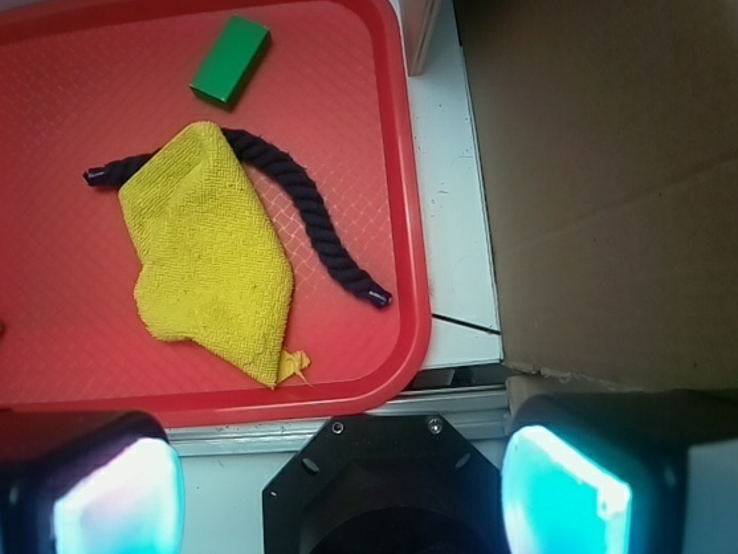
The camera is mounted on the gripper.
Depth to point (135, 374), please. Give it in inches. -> 10.8 inches
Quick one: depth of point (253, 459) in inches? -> 10.9 inches
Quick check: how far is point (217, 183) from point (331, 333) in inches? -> 4.8 inches
